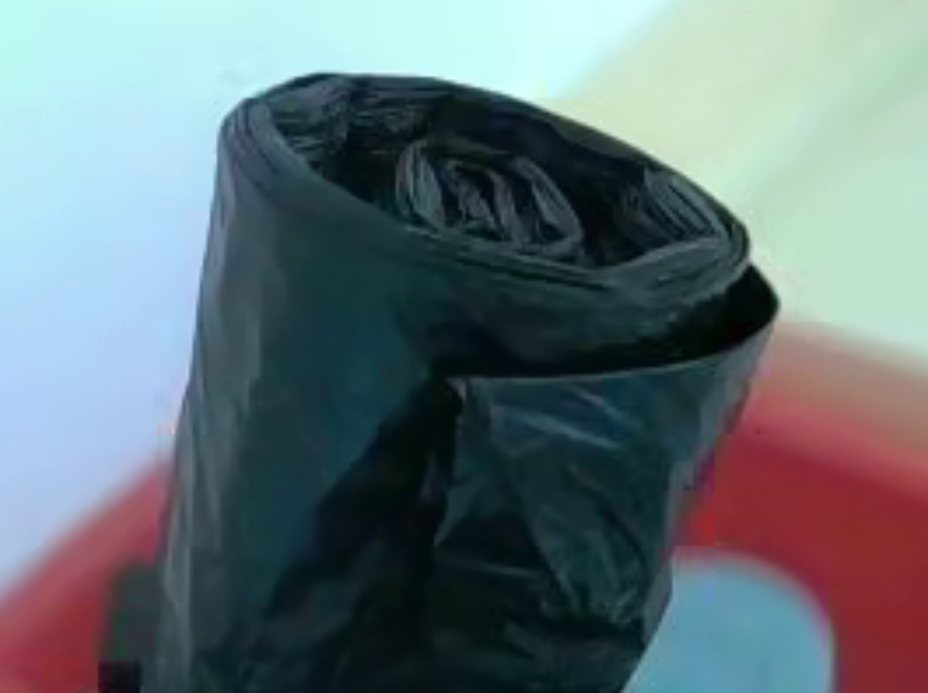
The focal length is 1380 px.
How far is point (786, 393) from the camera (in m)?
0.326
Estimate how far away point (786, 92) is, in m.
0.573
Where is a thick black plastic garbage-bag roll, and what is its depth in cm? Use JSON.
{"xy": [464, 495], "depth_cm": 10.3}
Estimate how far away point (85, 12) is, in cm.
32.0
